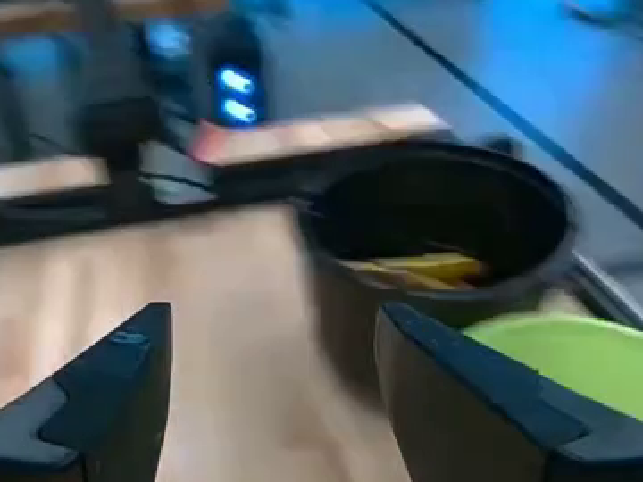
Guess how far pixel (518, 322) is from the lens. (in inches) ~13.2 inches
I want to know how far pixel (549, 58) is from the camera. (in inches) ~126.9 inches
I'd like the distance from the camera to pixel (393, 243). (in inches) ~19.6 inches
